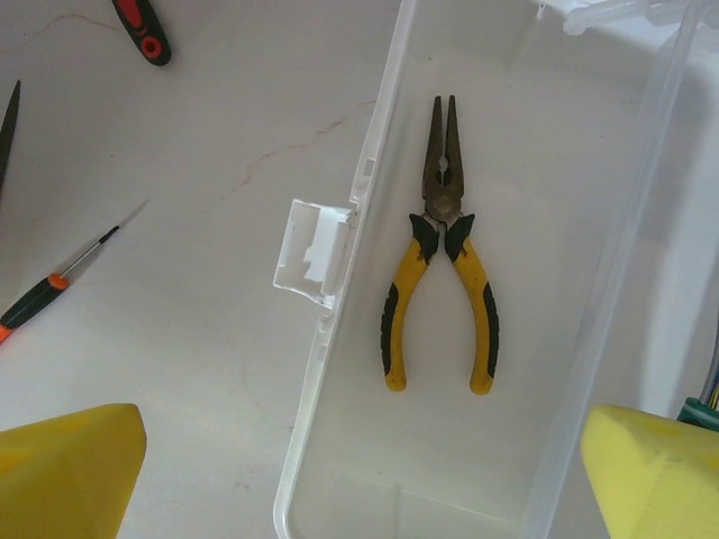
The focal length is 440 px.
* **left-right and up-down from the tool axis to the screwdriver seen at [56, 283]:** Left 18.8cm and down 5.6cm.
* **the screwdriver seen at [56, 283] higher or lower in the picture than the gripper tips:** Higher.
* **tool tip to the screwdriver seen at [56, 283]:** 25.6cm.
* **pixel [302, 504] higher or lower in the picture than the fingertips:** Lower.
